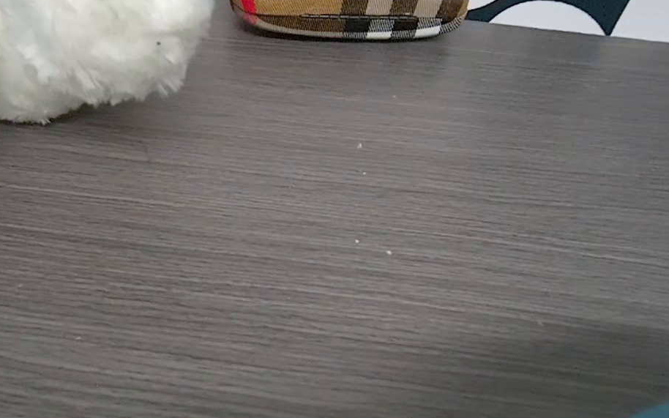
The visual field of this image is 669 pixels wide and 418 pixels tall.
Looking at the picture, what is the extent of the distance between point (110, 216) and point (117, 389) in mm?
83

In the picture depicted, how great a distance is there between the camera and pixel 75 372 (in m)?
0.158

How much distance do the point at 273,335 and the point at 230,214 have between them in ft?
0.212

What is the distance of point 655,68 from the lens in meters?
0.430

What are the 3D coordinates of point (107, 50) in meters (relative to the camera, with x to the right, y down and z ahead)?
(-0.097, -0.065, 0.204)

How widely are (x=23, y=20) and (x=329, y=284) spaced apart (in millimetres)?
169

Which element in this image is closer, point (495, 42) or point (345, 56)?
point (345, 56)

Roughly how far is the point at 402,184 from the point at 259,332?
11.7 centimetres

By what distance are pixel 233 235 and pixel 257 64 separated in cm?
14.8

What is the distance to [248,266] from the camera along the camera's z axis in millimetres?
211

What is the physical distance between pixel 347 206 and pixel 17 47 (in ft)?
0.550

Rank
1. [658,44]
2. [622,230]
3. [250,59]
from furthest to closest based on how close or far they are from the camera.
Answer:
[658,44] > [250,59] > [622,230]

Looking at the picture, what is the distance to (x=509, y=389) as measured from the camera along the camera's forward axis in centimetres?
20.1

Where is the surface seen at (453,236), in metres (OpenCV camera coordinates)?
(0.053, 0.014, 0.253)

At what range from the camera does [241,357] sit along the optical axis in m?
0.180

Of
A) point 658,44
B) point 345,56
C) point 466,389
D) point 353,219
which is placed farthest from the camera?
point 658,44

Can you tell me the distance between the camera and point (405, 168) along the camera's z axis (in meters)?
0.283

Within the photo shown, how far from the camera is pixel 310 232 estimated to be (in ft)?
0.768

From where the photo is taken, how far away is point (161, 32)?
0.671 ft

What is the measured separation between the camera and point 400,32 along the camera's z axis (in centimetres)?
38.1

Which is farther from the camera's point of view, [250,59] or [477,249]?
[250,59]

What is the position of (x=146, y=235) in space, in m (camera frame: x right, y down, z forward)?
(-0.084, 0.010, 0.209)
